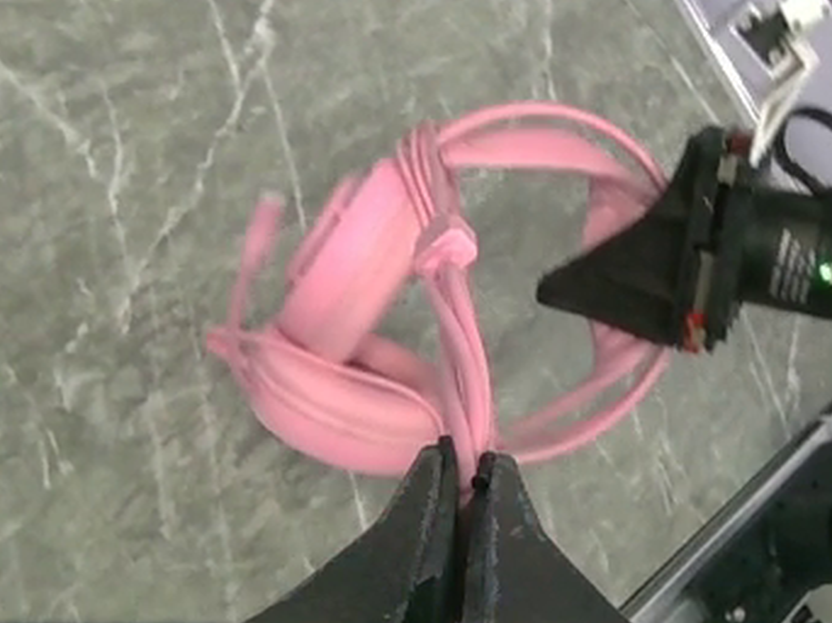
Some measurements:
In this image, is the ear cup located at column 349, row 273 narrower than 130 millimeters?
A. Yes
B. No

A

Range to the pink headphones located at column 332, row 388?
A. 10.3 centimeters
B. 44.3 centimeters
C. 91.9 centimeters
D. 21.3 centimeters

B

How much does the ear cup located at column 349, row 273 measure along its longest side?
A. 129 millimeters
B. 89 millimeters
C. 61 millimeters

B

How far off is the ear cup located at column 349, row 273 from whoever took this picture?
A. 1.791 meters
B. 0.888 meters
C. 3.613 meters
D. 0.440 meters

D

